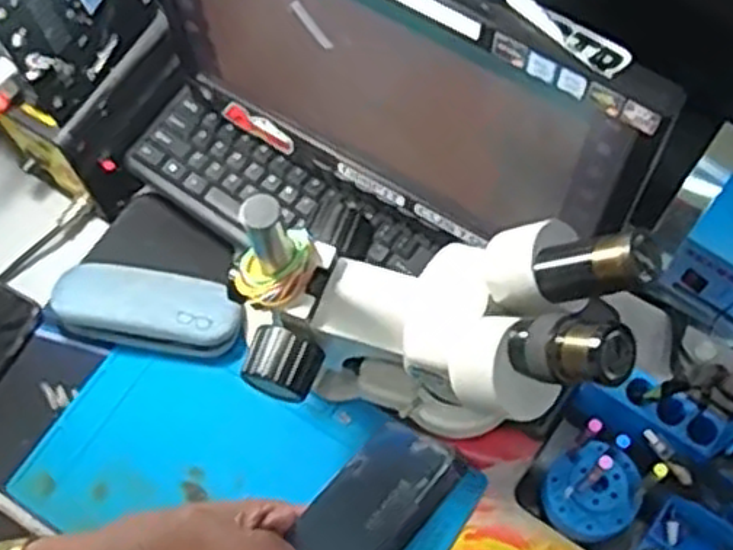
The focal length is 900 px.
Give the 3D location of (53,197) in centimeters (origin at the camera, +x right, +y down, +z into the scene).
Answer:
(-29.2, -7.0, 86.3)

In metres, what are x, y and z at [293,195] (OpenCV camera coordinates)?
(-0.062, -0.066, 0.783)

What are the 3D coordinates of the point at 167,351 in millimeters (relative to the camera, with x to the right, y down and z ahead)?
(-172, 68, 789)

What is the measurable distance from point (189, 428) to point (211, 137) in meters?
0.26

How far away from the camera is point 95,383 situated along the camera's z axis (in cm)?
78.4

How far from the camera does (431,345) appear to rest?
1.836 ft

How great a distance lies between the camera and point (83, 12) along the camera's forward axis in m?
0.69

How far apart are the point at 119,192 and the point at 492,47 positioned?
455 mm

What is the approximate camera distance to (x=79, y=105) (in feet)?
2.41

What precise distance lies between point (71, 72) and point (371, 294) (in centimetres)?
29.7

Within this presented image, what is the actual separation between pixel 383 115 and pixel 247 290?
10.95 inches

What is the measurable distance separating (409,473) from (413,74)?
489 mm

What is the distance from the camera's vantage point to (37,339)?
79.8 cm

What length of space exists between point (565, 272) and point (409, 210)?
0.21m

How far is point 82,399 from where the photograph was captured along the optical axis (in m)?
0.78

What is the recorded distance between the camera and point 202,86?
0.75m

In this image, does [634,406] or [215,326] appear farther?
[215,326]

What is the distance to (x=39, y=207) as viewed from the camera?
853mm

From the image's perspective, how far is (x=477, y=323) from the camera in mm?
546
